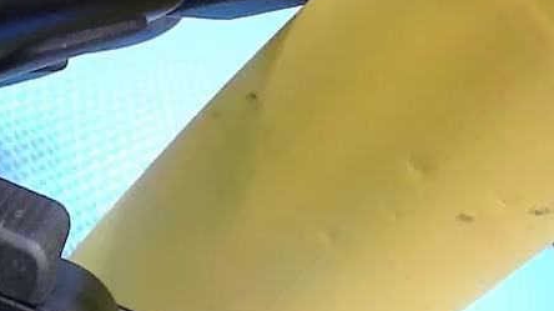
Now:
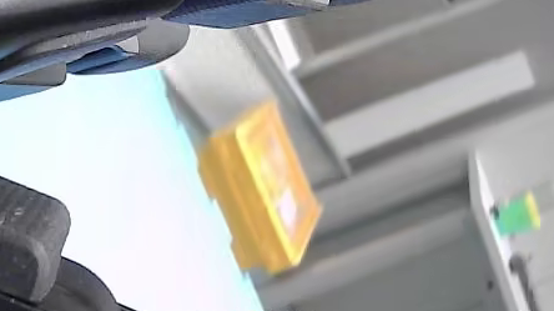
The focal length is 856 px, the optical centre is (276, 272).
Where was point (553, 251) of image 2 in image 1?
out of view
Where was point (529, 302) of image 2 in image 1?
out of view
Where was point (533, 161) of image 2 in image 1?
out of view
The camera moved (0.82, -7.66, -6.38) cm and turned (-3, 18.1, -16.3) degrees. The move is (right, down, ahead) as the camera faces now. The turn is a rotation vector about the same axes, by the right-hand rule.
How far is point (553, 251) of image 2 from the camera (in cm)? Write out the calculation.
In image 1: out of view, so can't triangulate
Depth by eye ≈ 236.4 cm
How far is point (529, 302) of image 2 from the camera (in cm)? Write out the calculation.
In image 1: out of view, so can't triangulate
Depth by eye ≈ 179.1 cm
